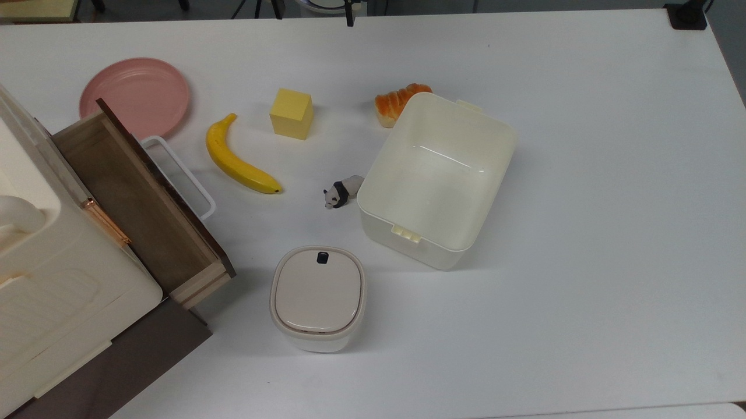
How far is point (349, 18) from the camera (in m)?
0.64
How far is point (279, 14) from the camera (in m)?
0.66
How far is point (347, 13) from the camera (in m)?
0.63
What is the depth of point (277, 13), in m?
0.66
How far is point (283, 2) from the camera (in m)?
0.66
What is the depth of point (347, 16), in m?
0.64
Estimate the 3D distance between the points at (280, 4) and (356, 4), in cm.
9.8
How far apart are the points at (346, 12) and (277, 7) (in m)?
0.09
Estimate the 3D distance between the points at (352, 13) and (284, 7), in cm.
9.5
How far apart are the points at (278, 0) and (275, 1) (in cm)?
0.5
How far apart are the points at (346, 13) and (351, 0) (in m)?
0.02
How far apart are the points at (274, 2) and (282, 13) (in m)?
0.03
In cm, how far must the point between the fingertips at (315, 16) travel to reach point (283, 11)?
4.2
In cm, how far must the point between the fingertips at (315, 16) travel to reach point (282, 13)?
4.3
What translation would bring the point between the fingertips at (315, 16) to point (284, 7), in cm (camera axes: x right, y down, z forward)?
-4.1, -1.2, 0.3
